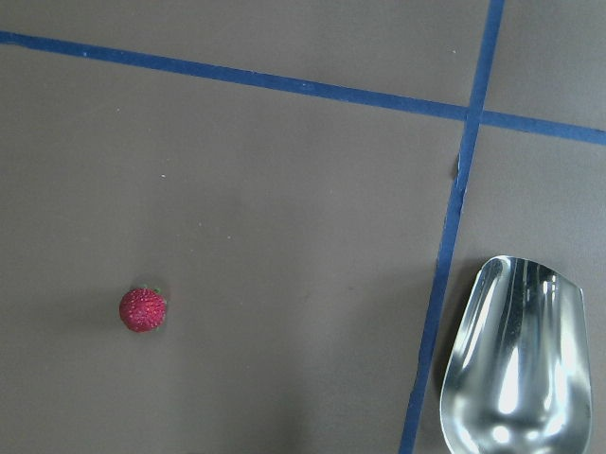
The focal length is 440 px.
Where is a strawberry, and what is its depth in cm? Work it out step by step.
Location: (142, 305)
Edge pixels: (142, 288), (142, 331)
Apparent size = 331 - 288 = 43 px
Real size ≈ 3.0 cm
Distance from the camera = focal length * real size / apparent size = 440 * 3.0 / 43 = 30.7 cm
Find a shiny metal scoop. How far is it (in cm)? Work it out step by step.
Location: (516, 397)
Edge pixels: (451, 355), (587, 355)
Apparent size = 587 - 451 = 136 px
Real size ≈ 9.3 cm
Distance from the camera = focal length * real size / apparent size = 440 * 9.3 / 136 = 30.1 cm
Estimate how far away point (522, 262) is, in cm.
30.8
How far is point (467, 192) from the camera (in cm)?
31.3
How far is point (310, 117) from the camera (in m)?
0.32
